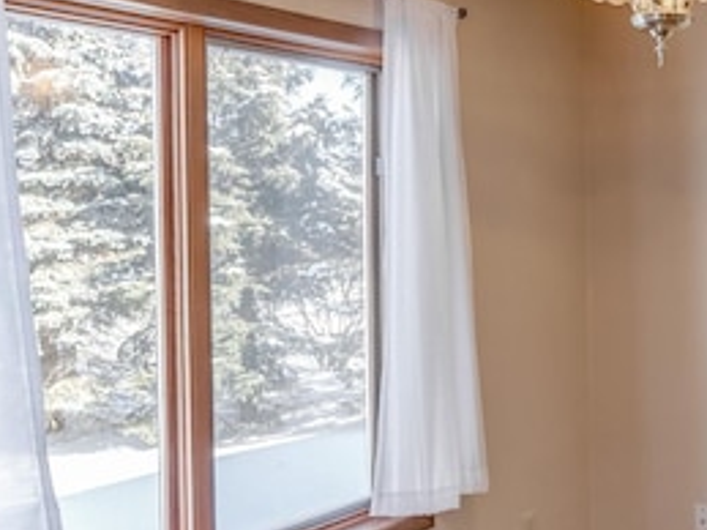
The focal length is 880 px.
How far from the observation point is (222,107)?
2.55m

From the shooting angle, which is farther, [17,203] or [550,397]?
[550,397]

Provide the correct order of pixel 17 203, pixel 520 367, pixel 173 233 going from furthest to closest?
pixel 520 367 > pixel 173 233 > pixel 17 203

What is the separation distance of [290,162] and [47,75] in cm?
70

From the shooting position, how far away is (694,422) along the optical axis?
129 inches

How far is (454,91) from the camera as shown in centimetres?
289

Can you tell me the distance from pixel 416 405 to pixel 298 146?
86 cm

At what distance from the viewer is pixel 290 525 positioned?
107 inches

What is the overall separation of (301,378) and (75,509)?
726 millimetres

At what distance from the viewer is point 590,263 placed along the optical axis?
3614 mm

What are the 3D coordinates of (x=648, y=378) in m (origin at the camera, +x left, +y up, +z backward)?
(-1.20, -0.46, -3.43)

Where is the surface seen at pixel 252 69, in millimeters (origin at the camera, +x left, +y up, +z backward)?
(263, 545, -2622)

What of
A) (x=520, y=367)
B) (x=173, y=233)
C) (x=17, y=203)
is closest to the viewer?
(x=17, y=203)

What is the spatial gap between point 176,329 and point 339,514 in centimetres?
85

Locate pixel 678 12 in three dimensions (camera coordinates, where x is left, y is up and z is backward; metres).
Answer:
(-0.62, 0.48, -1.62)

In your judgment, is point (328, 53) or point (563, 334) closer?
point (328, 53)

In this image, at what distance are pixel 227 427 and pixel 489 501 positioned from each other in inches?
44.0

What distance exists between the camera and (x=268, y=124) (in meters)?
2.65

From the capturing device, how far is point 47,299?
223 centimetres

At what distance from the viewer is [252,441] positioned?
2620 millimetres

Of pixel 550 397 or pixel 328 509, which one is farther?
pixel 550 397

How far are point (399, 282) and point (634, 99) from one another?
140 cm

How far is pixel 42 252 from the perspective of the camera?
2.22m
